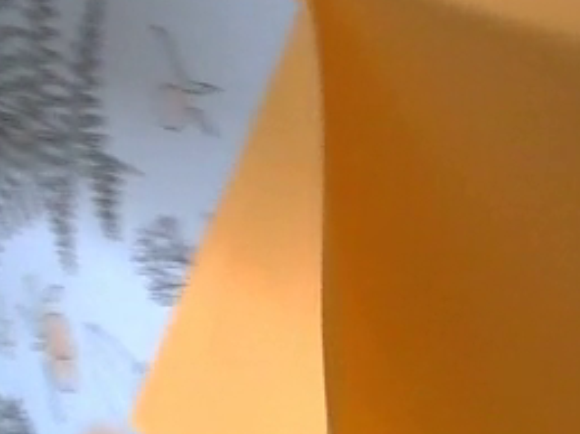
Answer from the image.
The spot at pixel (370, 48) — depth?
Approximately 4.5 inches.
Of the spot at pixel (45, 173) and the spot at pixel (500, 32), which one is farther from the camera?
The spot at pixel (45, 173).
what depth is the spot at pixel (142, 256) at
Approximately 6.4 inches.
